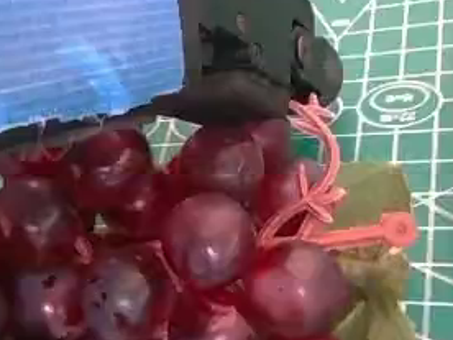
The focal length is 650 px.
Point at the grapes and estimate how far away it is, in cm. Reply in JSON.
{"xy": [191, 278], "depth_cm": 11.1}
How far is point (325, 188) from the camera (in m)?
0.12
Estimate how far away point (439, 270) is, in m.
0.15
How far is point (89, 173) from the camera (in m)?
0.12
